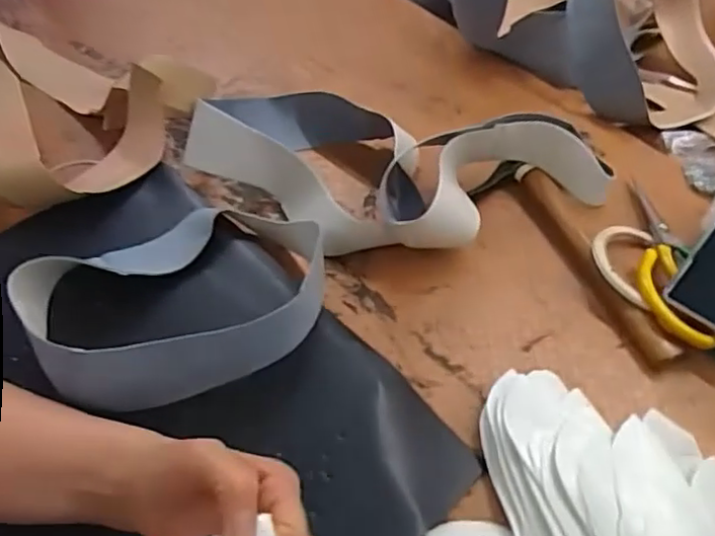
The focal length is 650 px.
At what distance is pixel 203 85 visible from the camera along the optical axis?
2.048 feet

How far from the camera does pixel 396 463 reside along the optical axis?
17.56 inches

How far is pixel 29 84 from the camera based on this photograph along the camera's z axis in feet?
2.221

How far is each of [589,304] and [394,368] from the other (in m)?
0.181

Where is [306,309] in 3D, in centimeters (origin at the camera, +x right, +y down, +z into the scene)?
(-3.7, 3.0, 47.9)

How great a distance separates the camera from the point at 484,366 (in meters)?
0.508

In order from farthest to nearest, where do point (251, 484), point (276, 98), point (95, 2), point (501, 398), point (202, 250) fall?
point (95, 2)
point (276, 98)
point (202, 250)
point (501, 398)
point (251, 484)

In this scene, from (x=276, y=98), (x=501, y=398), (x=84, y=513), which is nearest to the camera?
(x=84, y=513)

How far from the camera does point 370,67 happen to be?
76.3 centimetres

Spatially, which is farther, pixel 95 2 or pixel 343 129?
pixel 95 2

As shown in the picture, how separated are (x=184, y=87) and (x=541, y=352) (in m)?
0.401

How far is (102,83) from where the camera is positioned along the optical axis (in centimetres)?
68.9

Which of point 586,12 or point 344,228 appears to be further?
point 586,12

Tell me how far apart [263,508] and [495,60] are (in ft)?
1.873

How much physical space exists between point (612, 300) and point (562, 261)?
5.8 centimetres

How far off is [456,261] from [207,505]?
30.0cm

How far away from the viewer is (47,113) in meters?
0.663

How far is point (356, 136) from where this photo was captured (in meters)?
0.655

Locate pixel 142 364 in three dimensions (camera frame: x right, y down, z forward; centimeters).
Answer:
(-14.0, 6.2, 42.5)

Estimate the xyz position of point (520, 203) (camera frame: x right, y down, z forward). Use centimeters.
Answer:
(15.3, -6.1, 61.4)

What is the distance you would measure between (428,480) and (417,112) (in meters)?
0.404

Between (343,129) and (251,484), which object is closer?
(251,484)

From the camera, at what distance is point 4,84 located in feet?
2.256
